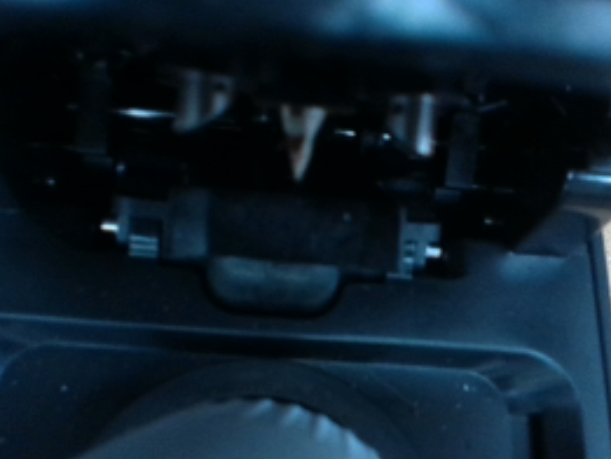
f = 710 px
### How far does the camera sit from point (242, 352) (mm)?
121 mm.

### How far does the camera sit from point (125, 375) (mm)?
120 mm.

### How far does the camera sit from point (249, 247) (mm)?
91 mm.

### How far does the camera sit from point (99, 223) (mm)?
121 mm.

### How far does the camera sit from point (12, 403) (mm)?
116 mm.

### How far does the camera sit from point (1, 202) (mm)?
118 mm.

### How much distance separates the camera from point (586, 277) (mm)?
126 mm.

